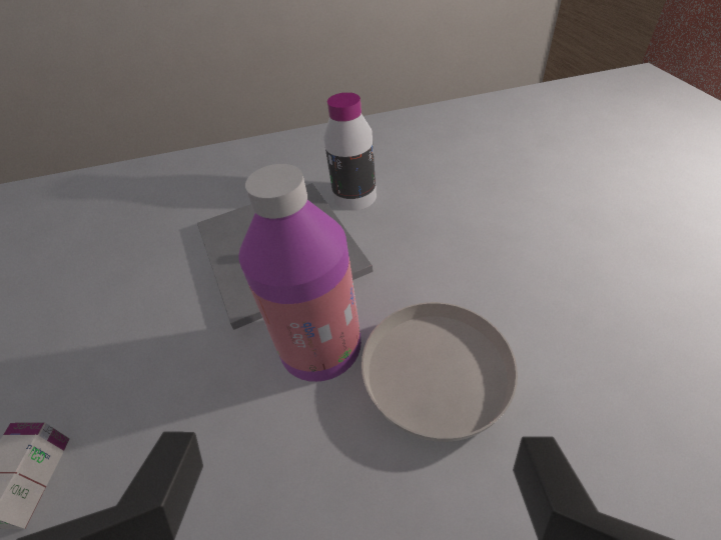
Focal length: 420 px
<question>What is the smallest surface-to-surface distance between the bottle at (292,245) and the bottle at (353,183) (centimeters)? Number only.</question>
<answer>13.2</answer>
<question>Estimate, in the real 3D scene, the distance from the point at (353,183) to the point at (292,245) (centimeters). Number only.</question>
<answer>20.6</answer>
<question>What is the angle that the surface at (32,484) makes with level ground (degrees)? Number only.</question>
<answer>90</answer>
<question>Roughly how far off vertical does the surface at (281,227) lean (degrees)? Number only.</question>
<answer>32</answer>
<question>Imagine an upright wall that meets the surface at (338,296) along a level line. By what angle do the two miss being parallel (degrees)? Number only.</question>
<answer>0</answer>
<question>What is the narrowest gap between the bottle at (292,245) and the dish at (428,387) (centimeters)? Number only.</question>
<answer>0.7</answer>
